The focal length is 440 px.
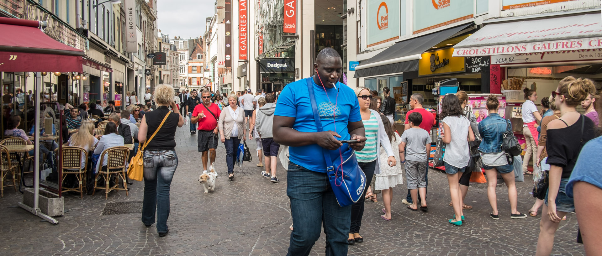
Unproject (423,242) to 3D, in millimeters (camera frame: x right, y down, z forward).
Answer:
(1379, 1289, 4918)

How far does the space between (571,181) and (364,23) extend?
17603mm

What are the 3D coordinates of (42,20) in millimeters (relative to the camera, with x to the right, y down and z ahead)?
(-7393, -3088, 12531)

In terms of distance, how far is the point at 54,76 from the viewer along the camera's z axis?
15531mm

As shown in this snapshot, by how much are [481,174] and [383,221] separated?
4.97 feet

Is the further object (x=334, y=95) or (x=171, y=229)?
(x=171, y=229)

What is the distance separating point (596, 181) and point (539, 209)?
206 inches

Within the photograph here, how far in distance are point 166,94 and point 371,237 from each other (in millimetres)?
3005

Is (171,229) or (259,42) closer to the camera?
(171,229)

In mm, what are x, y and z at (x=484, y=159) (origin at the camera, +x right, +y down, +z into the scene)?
(2407, 419, 5738)

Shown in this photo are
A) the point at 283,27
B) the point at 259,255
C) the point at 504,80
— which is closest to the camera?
the point at 259,255

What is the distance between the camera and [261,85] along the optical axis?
133ft

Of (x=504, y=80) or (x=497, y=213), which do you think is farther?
(x=504, y=80)

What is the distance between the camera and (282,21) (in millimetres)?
31344

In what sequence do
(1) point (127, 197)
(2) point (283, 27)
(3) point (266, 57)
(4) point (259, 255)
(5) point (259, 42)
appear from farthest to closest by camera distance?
(5) point (259, 42)
(3) point (266, 57)
(2) point (283, 27)
(1) point (127, 197)
(4) point (259, 255)

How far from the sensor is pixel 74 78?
56.5ft

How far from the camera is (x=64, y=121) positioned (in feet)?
35.2

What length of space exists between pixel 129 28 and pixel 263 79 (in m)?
14.3

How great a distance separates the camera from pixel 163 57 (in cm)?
4441

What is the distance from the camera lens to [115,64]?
94.3 ft

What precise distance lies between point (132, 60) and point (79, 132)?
3313cm

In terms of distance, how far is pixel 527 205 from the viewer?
6.59 m

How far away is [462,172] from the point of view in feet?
18.6
